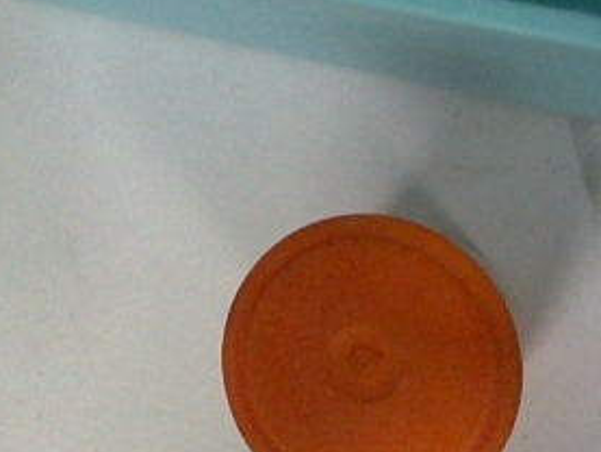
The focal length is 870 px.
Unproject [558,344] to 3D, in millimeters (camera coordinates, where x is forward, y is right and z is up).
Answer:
(207, 58, -26)

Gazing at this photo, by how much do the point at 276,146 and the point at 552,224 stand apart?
0.069m

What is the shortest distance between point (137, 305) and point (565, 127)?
0.378 feet

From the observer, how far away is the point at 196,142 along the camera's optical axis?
227mm

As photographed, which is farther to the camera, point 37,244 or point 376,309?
point 37,244

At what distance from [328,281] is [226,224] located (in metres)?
0.090

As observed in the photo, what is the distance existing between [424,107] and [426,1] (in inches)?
3.99

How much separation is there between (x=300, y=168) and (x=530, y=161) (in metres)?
0.055

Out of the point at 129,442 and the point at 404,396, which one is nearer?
the point at 404,396

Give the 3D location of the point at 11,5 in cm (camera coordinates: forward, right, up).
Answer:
(24.0, -8.4, 6.4)

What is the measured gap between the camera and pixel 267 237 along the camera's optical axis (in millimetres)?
222

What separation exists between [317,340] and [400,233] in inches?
0.82

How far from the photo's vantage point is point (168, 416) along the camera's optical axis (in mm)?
226

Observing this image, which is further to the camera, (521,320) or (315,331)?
(521,320)

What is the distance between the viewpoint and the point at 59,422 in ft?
0.761

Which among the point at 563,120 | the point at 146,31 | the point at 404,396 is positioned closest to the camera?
the point at 404,396

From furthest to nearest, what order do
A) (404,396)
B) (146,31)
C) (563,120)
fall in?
(146,31), (563,120), (404,396)

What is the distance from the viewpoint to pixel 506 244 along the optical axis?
210 millimetres

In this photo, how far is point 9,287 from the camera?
0.774 ft

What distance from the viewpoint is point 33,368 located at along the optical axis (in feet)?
0.768

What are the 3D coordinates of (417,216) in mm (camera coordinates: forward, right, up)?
(215, 28, 3)

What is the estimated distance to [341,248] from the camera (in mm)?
138

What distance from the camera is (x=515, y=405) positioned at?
0.132 metres
